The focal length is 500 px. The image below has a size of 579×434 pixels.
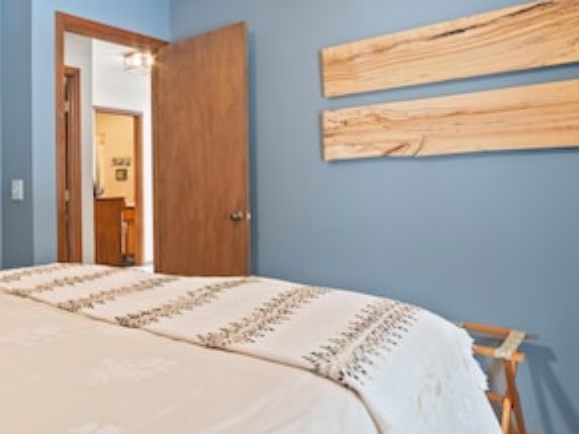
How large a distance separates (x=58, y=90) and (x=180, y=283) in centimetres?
179

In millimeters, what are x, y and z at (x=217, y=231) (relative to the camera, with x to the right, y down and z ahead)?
(-474, 85, 3110)

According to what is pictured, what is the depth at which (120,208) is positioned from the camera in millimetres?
6063

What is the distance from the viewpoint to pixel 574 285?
91.0 inches

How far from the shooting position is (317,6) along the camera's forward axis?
2.83m

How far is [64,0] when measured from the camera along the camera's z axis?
8.89 ft

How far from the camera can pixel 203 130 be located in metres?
3.13

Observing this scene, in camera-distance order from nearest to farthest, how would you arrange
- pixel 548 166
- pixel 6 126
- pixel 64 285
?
pixel 64 285 → pixel 548 166 → pixel 6 126

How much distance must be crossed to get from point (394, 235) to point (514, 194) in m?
0.56

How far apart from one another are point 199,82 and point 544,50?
1838 millimetres

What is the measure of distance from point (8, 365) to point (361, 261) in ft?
6.86

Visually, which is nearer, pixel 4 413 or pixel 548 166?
pixel 4 413

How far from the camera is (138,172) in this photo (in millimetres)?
6346

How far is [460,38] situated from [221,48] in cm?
135

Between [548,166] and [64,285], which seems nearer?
[64,285]

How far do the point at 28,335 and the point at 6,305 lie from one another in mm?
324

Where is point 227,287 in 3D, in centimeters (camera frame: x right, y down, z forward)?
(-19, 20, 147)

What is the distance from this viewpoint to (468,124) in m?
2.44

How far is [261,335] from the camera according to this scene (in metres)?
1.05

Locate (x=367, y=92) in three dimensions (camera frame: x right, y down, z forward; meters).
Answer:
(0.37, -0.65, 2.69)

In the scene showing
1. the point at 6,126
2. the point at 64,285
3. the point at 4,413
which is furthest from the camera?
the point at 6,126

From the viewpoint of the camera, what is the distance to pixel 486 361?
2537mm

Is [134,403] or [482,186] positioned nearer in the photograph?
[134,403]
